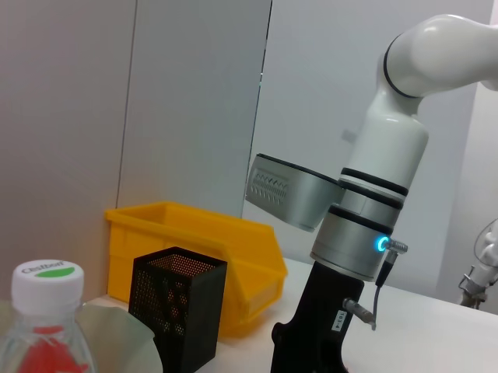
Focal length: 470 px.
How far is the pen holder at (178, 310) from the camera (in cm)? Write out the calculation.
Real span ≈ 9.7 cm
Edge pixels: (129, 304), (220, 316)
Span in the image = √((220 − 129)² + (316 − 304)²) = 92 px
Depth = focal length × real span ÷ span in the image = 470 × 9.7 ÷ 92 = 49.6 cm
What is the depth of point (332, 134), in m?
0.937
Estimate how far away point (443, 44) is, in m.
0.384
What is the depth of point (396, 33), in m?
0.880
